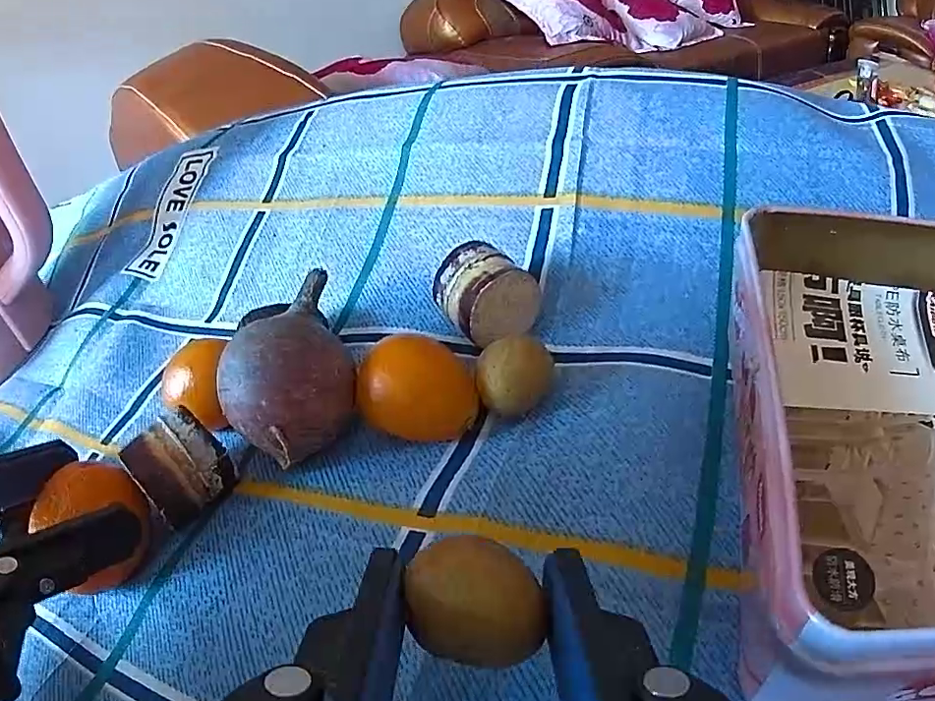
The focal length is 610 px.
To reach the pink tin box located at (803,662) from the image centre, should the gripper move towards or away from the image's right edge?
Answer:
Towards
If the camera panned right, would the pink tin box located at (803,662)'s distance from the centre of the view grow?
Answer:
No
